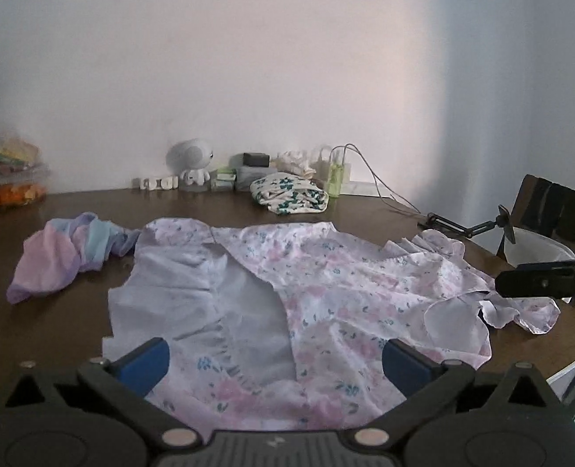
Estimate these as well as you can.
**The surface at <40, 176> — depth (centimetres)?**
70.0 centimetres

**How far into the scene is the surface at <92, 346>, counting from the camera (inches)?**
9.4 inches

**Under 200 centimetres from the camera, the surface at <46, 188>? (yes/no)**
yes

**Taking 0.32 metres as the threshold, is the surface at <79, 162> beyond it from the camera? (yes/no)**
yes

